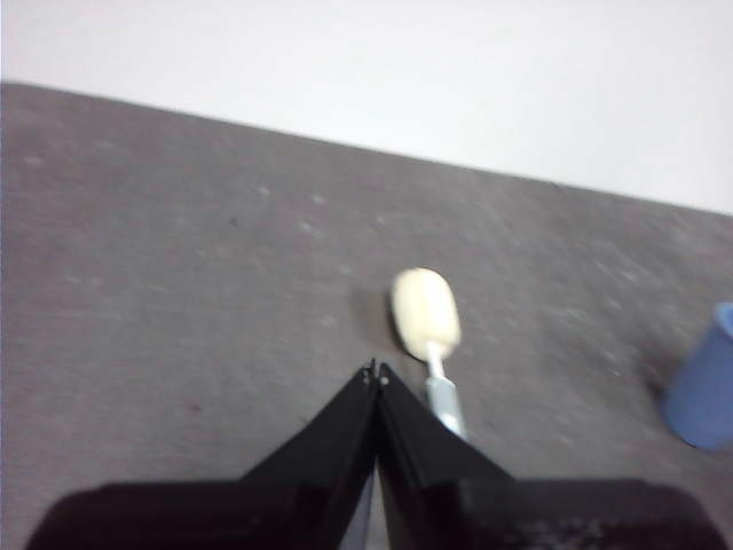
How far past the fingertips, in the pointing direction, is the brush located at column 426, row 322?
0.277 m
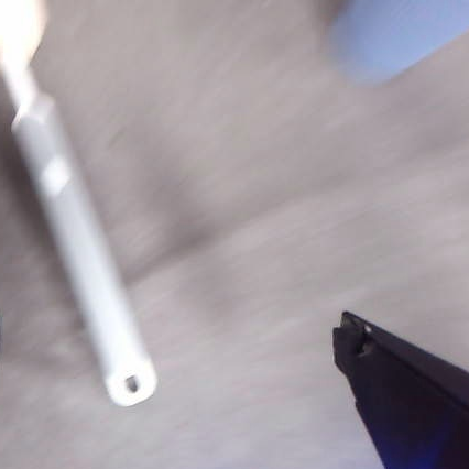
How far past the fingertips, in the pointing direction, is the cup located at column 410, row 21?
0.192 m
